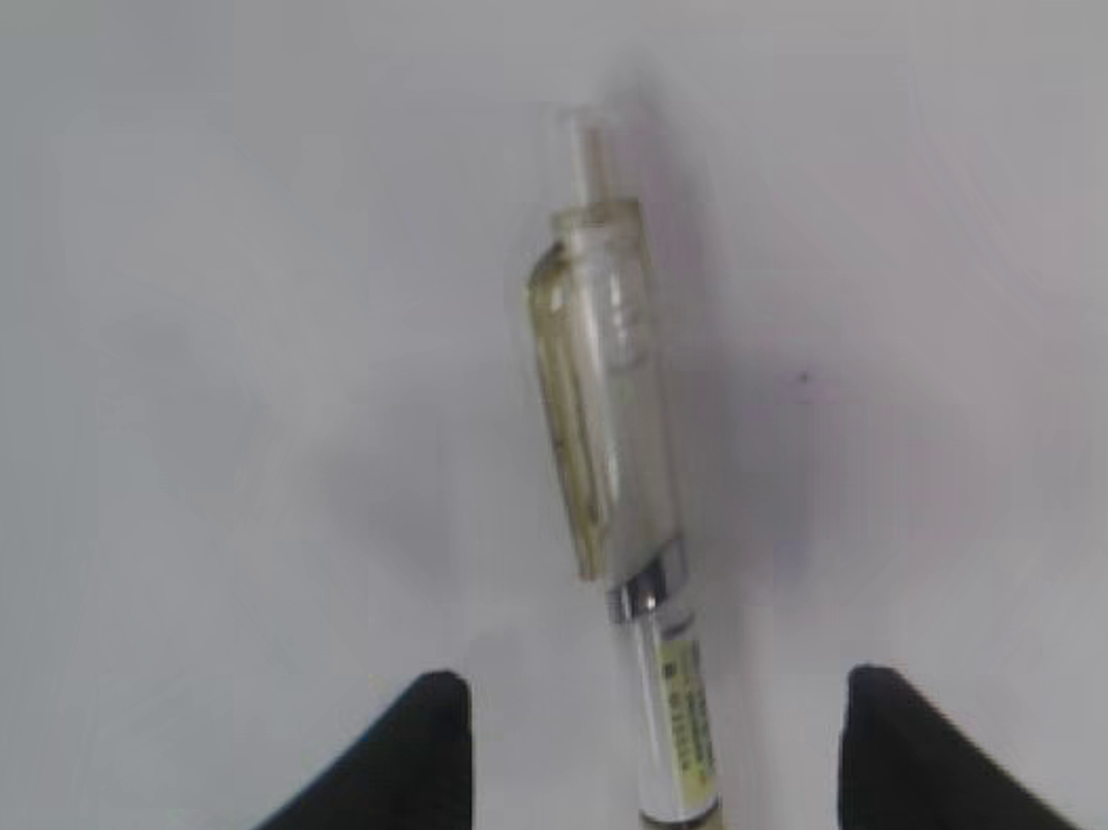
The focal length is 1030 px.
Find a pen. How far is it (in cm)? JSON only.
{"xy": [588, 289], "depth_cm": 12.3}
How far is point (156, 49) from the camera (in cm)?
12.3
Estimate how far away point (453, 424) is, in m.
0.137
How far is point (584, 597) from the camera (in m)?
0.144
